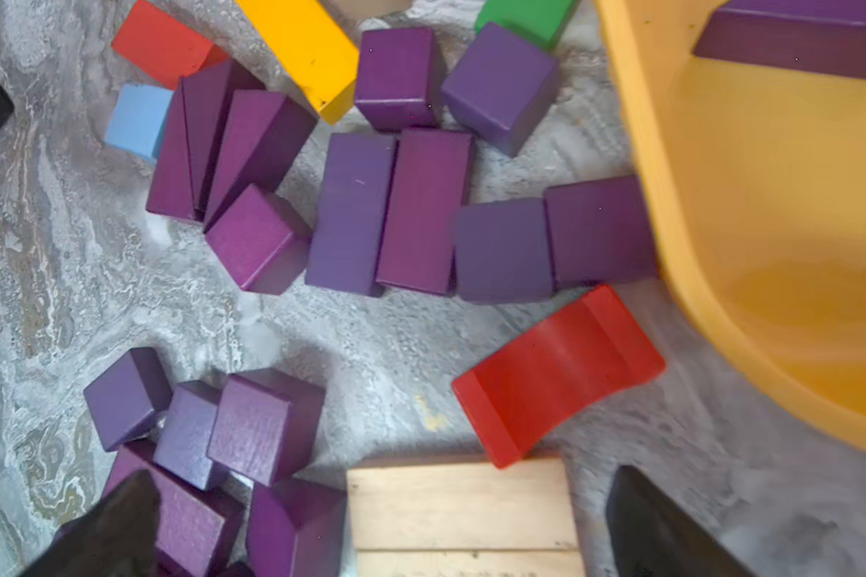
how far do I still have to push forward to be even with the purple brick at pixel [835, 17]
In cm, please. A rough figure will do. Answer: 9 cm
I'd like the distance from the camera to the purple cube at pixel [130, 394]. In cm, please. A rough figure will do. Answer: 21 cm
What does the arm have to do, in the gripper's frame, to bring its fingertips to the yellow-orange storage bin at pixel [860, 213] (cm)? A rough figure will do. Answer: 15 cm to the right, 2 cm up, 8 cm forward
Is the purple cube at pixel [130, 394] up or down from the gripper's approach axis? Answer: down
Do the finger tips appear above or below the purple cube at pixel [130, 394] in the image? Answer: below
